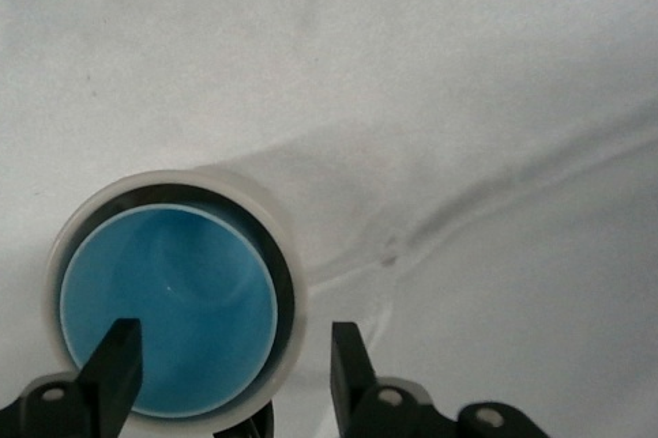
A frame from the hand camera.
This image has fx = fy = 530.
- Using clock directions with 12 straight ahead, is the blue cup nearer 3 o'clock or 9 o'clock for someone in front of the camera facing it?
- 3 o'clock.
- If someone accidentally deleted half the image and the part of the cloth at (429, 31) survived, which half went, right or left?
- Left.
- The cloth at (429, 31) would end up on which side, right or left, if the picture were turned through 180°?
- Left.
